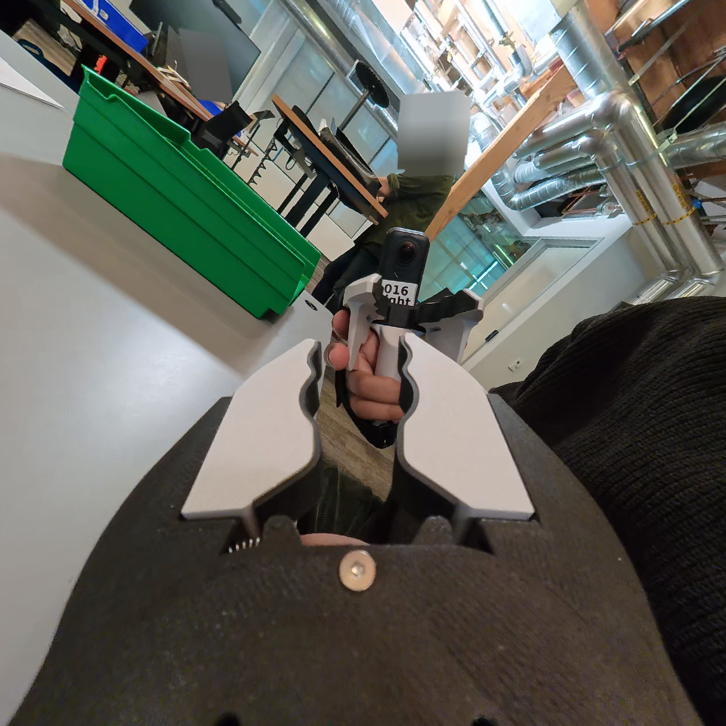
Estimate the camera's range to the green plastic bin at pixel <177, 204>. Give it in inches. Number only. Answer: 13.8
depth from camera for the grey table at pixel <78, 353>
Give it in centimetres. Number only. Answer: 19.0
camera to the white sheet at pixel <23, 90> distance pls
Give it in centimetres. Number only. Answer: 40.7
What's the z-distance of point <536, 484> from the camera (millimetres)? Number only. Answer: 67
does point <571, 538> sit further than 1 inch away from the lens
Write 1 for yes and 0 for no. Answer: 1
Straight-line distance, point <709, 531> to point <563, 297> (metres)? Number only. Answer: 3.257
